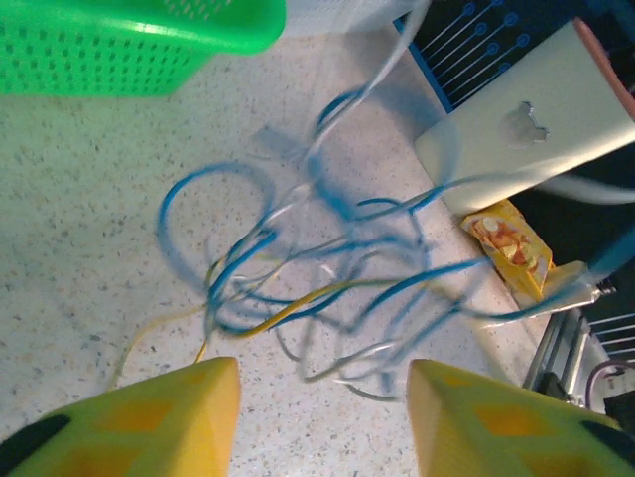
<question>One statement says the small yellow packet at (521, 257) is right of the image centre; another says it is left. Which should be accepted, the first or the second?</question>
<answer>The first</answer>
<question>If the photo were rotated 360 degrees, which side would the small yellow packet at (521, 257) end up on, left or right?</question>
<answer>Right</answer>
